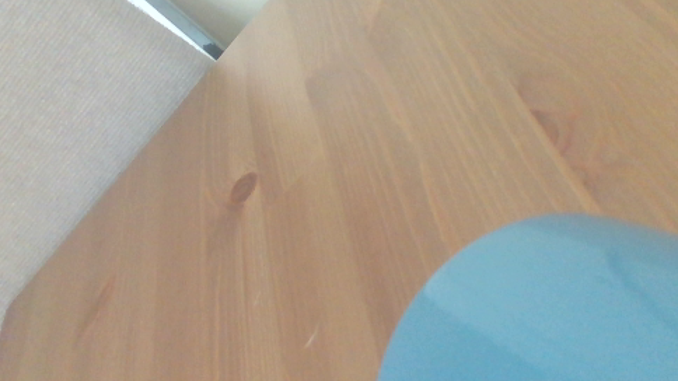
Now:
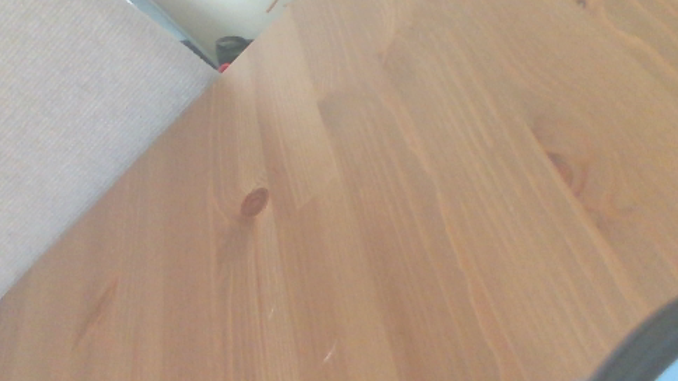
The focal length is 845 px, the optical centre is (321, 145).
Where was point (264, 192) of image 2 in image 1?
[252, 177]
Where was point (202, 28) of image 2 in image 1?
[222, 27]
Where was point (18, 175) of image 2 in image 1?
[19, 177]
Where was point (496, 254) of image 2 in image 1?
[479, 223]
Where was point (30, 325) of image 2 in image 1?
[34, 328]
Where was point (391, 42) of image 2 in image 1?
[377, 12]
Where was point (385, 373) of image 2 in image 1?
[367, 357]
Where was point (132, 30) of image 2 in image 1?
[123, 21]
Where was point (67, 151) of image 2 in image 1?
[67, 150]
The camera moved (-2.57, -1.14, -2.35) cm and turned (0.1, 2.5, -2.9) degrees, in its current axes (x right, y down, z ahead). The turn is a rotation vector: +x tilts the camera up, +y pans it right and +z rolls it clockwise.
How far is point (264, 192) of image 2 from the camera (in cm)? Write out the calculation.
Same point in image 1: (252, 177)
Lens distortion: small
Without the rotation = (252, 177) rotated by (-0.1, -2.5, 2.9) degrees = (213, 174)
Shift in x = 213 - 264 = -51 px
Pixels from centre = 213 - 321 = -108 px
Depth = (focal length * move right - pixels from centre * move ahead) / shift = (845 * (-2.57) - (-108) * (-2.35)) / (-51) = (-2171.65 - 253.8) / (-51) = -2425.45 / (-51) = 47.6 cm
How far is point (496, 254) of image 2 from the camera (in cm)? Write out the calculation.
Same point in image 1: (479, 223)
Lens distortion: small
Without the rotation = (479, 223) rotated by (-0.1, -2.5, 2.9) degrees = (437, 231)
Shift in x = 437 - 496 = -59 px
Pixels from centre = 437 - 321 = 116 px
Depth = (focal length * move right - pixels from centre * move ahead) / shift = (845 * (-2.57) - 116 * (-2.35)) / (-59) = (-2171.65 - (-272.6)) / (-59) = -1899.05 / (-59) = 32.2 cm
